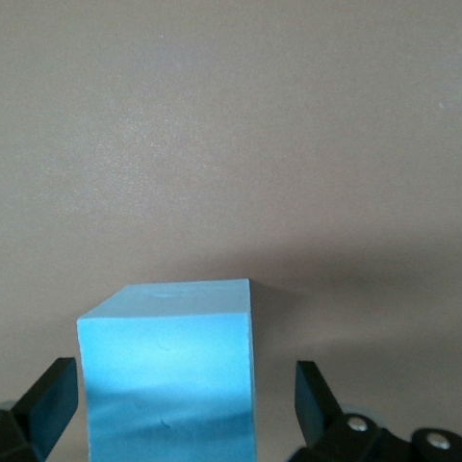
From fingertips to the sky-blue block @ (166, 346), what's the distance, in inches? 1.8 inches
